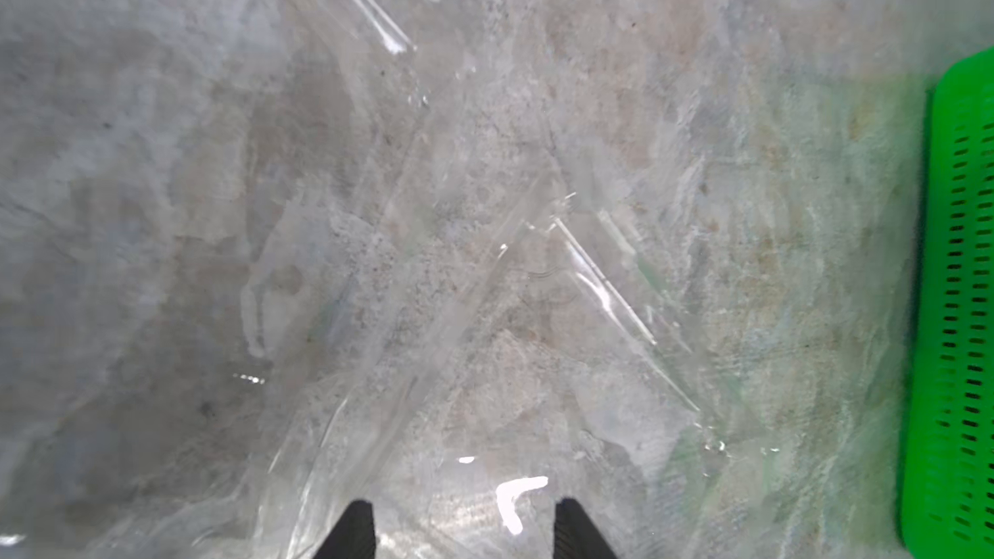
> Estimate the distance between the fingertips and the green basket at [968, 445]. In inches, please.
About 12.7 inches straight-line.
